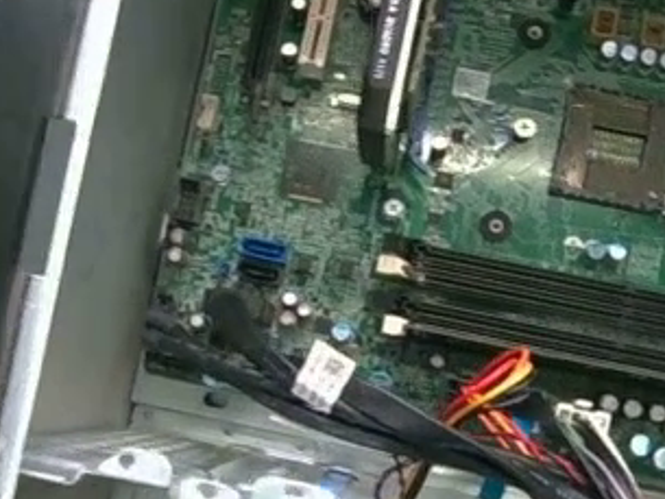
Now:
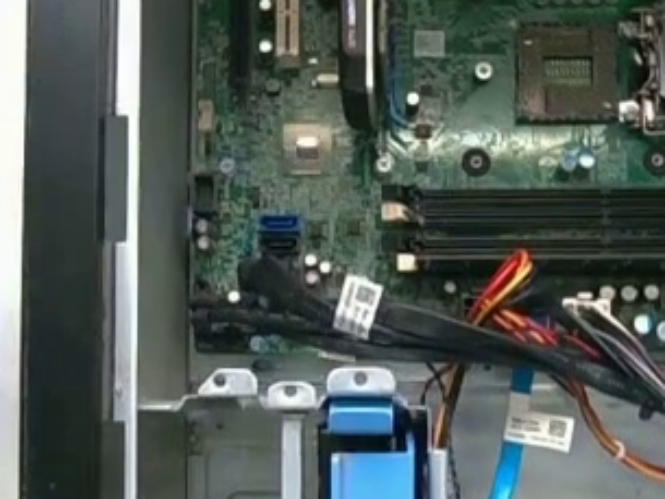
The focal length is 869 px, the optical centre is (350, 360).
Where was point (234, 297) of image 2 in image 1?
[197, 321]
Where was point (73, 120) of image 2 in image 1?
[7, 116]
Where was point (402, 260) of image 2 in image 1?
[389, 323]
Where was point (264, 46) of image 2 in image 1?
[288, 49]
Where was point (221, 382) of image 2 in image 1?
[127, 464]
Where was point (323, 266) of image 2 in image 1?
[302, 308]
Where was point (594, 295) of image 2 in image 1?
[593, 404]
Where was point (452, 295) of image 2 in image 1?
[438, 369]
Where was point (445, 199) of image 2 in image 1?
[453, 261]
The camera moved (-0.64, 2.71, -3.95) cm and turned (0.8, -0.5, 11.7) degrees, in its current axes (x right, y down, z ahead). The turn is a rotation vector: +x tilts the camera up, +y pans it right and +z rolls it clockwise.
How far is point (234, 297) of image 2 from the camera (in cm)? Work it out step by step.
Same point in image 1: (197, 321)
Lens distortion: small
Corrected for the turn = (197, 321) rotated by (-0.8, 0.5, -11.7) degrees = (201, 364)
Parallax in y = 364 - 297 = 67 px
Pixels from centre = 364 - 360 = 4 px
Depth = (focal length * move down - pixels from centre * move ahead) / parallax = (869 * 2.71 - 4 * (-3.95)) / 67 = (2354.99 - (-15.8)) / 67 = 2370.79 / 67 = 35.4 cm
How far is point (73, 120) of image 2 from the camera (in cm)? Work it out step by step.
Same point in image 1: (7, 116)
Lens distortion: small
Corrected for the turn = (7, 116) rotated by (-0.8, 0.5, -11.7) degrees = (-24, 203)
Parallax in x = -24 - 73 = -97 px
Pixels from centre = -24 - 350 = -374 px
Depth = (focal length * move right - pixels from centre * move ahead) / parallax = (869 * (-0.64) - (-374) * (-3.95)) / (-97) = (-556.16 - 1477.3) / (-97) = -2033.46 / (-97) = 21.0 cm
